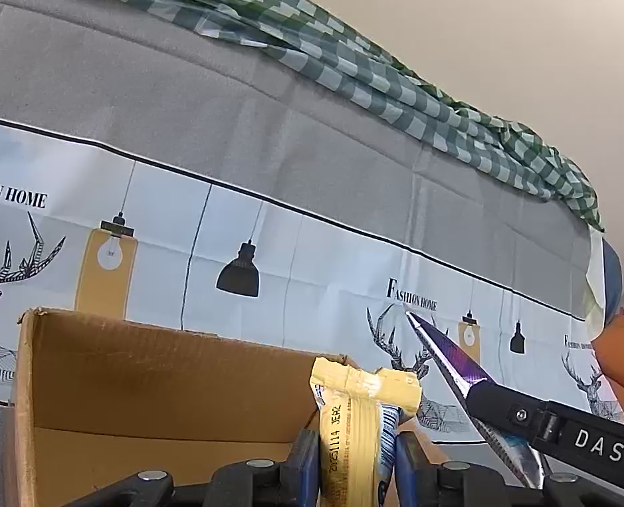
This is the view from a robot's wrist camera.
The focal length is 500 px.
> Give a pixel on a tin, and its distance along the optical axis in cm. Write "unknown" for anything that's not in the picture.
unknown
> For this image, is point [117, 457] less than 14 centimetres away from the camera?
No
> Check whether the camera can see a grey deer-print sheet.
Yes
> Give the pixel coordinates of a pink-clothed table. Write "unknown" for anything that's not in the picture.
unknown
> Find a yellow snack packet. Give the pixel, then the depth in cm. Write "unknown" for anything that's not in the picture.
[357, 445], 13 centimetres
